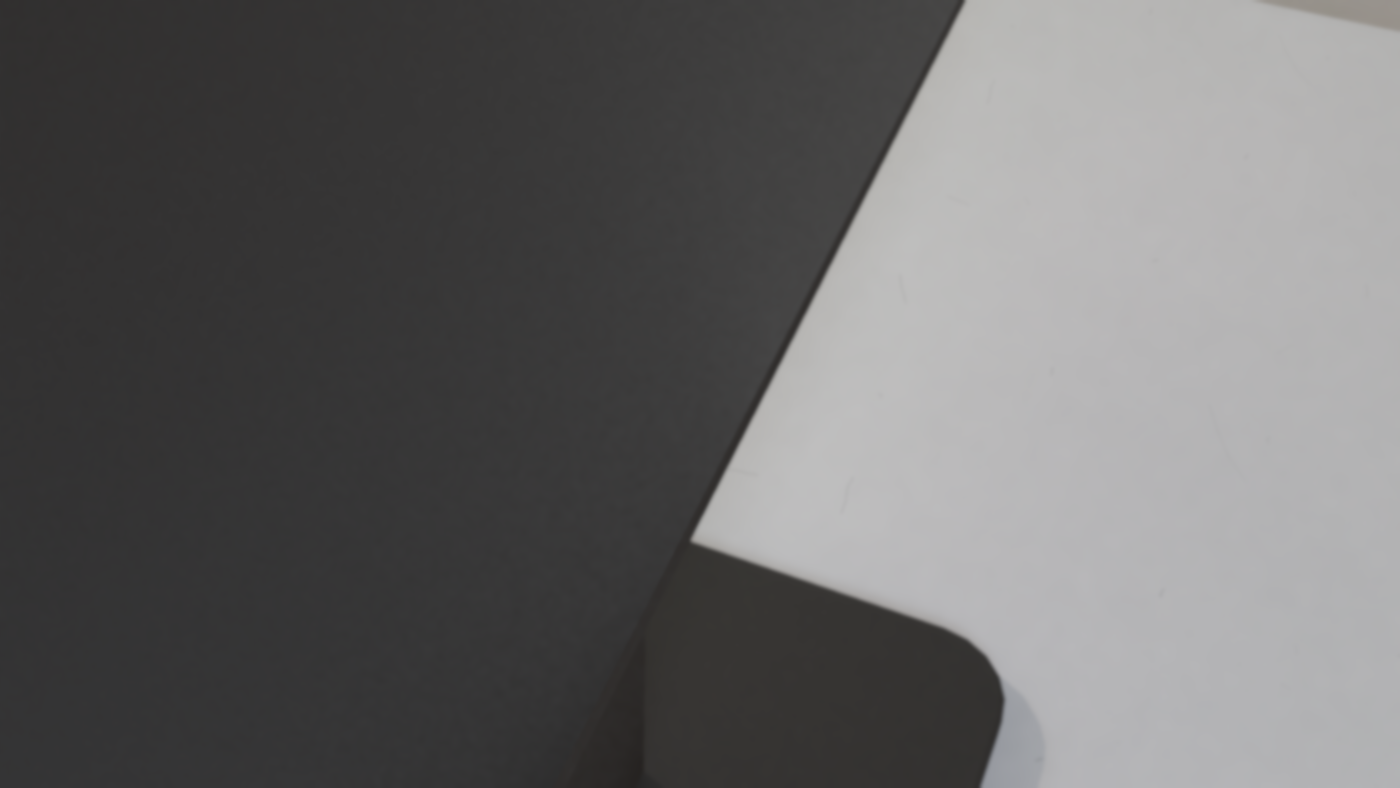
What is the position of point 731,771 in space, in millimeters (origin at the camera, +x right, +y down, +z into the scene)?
(9, 108, 507)

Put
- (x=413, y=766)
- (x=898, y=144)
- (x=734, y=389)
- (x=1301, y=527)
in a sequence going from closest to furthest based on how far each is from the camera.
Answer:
(x=413, y=766)
(x=734, y=389)
(x=1301, y=527)
(x=898, y=144)

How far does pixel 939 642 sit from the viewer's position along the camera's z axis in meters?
0.538

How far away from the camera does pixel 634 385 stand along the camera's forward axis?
335 mm

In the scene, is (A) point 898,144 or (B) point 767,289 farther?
(A) point 898,144

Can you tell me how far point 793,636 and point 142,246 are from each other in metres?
0.394

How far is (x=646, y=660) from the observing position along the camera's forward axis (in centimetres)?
53.1

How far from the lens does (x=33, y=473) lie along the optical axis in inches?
6.16

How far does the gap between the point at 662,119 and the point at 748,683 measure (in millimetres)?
263

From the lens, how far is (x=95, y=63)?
0.147m

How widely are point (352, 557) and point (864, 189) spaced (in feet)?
0.981

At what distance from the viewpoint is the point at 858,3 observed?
1.375 ft

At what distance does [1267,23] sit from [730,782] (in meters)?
0.447

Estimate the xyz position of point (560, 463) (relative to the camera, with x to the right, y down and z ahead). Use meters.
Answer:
(-0.024, 0.012, 0.305)

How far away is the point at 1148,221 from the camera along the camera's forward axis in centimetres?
68.2

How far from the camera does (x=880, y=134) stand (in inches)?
19.63

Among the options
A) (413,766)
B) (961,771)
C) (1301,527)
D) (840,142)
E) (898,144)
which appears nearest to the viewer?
(413,766)

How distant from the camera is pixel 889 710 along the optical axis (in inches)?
20.54

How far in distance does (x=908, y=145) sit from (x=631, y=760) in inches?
12.41

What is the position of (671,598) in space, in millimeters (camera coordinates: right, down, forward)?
(-9, 63, 546)

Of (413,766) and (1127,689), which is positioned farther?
(1127,689)

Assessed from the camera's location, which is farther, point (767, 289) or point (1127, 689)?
point (1127, 689)

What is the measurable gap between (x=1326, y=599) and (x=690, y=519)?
0.254 m
